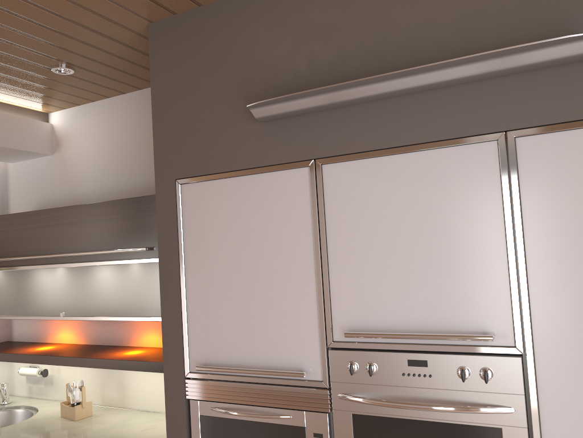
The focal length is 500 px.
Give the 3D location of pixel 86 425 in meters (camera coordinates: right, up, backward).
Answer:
(-1.06, -1.07, -2.61)

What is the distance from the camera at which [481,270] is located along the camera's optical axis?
1470 mm

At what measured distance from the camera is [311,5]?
5.67 ft

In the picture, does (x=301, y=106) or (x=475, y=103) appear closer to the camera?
(x=475, y=103)

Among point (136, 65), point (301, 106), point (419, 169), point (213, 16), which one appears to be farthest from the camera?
point (136, 65)

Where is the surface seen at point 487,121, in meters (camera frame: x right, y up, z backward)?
(0.57, 0.28, -1.47)

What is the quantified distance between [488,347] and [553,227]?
0.38 metres

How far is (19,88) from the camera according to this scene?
8.94ft

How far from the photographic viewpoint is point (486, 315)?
1461mm

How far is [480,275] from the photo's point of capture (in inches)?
57.9

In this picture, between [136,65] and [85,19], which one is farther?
[136,65]

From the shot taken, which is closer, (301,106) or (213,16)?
(301,106)

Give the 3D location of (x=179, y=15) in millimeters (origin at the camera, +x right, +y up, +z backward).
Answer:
(-443, 800, -1989)

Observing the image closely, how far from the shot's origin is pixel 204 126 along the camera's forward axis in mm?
1920

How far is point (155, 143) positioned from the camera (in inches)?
79.8

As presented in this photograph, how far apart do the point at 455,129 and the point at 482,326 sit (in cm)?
58

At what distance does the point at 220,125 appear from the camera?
6.19 ft

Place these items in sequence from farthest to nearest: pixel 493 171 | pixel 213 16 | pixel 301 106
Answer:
pixel 213 16
pixel 301 106
pixel 493 171

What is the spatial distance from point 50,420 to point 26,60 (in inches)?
73.6

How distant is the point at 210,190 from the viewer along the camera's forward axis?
1.91 meters

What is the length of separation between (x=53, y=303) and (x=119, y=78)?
1247mm

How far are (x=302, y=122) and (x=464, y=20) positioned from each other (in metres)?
0.59

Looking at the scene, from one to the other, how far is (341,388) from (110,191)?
6.32 ft
